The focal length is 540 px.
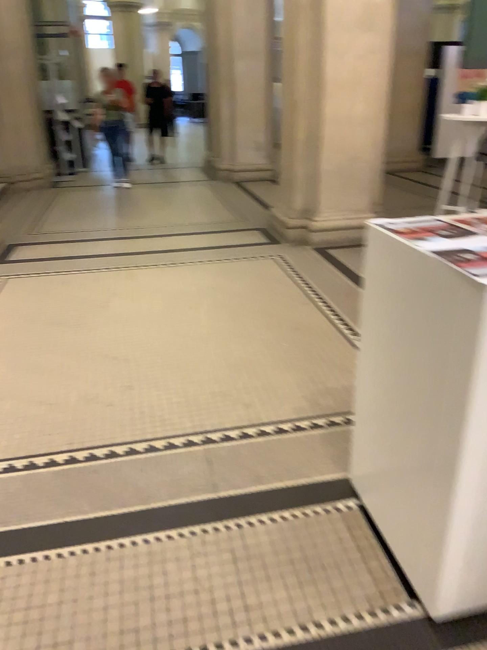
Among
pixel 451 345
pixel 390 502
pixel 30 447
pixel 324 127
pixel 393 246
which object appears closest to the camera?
pixel 451 345

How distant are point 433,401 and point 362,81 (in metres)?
3.96

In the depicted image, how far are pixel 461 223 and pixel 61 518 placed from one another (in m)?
1.66

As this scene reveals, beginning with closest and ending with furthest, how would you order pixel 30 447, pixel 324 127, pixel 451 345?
pixel 451 345
pixel 30 447
pixel 324 127

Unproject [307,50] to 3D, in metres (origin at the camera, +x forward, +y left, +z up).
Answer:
(4.84, -0.58, 2.40)

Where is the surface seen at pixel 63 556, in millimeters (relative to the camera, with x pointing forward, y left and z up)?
(1739, 578, -768)

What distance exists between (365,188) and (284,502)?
3.68 meters

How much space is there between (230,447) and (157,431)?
347mm

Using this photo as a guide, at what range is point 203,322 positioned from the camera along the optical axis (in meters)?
3.48

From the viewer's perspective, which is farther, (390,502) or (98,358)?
(98,358)

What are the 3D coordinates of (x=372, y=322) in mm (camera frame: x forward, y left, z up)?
(1721, -417, -15)

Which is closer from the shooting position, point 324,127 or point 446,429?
point 446,429

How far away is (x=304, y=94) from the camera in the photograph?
16.3ft

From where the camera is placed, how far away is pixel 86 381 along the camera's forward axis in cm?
281

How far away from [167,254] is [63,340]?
1859 mm

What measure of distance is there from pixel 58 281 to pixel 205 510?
114 inches

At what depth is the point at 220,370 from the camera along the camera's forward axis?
2885mm

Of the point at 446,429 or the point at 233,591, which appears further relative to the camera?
the point at 233,591

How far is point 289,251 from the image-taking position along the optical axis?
494 cm

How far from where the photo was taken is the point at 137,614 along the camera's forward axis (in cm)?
154

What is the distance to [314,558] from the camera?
1.72 metres

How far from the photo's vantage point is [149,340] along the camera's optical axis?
3.25 meters

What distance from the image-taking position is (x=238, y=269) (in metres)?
4.50
